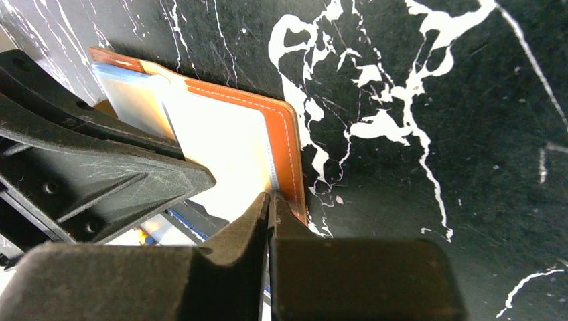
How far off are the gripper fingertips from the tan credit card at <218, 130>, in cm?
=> Roughly 4.3 centimeters.
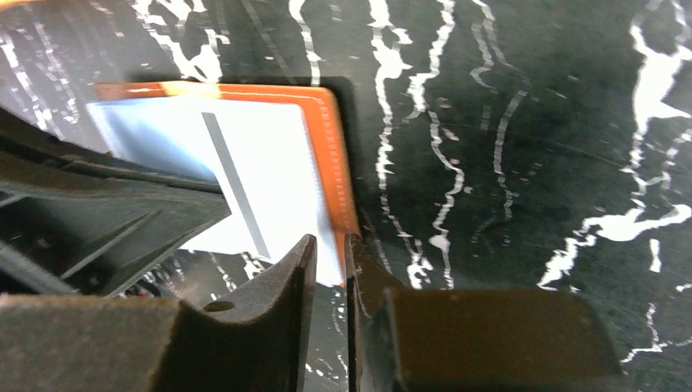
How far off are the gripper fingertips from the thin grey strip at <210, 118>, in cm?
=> Roughly 7.4 centimeters.
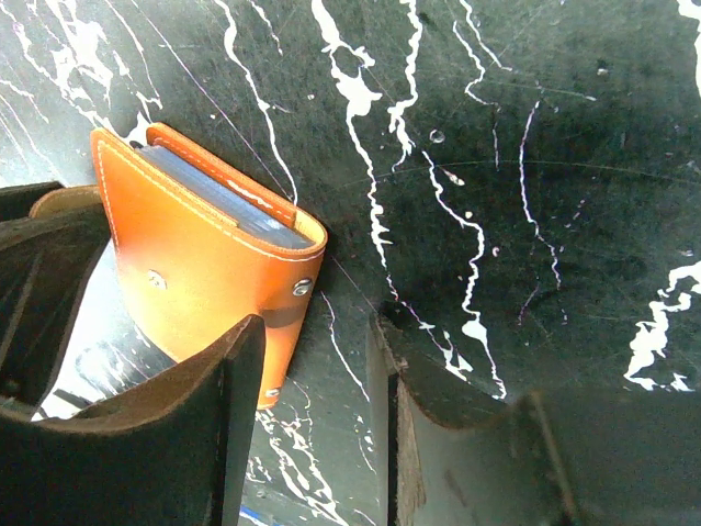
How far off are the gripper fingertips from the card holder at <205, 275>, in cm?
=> Roughly 3.7 centimeters.
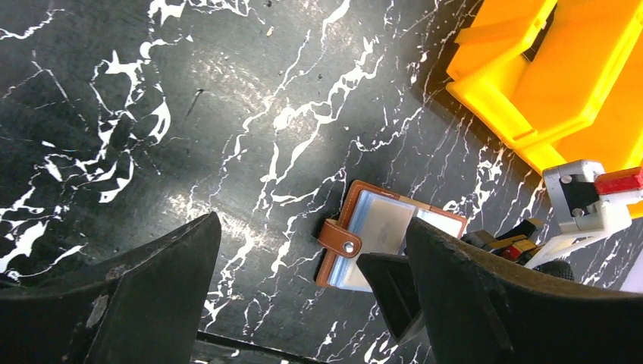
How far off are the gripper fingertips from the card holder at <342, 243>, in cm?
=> Roughly 13.3 centimeters.
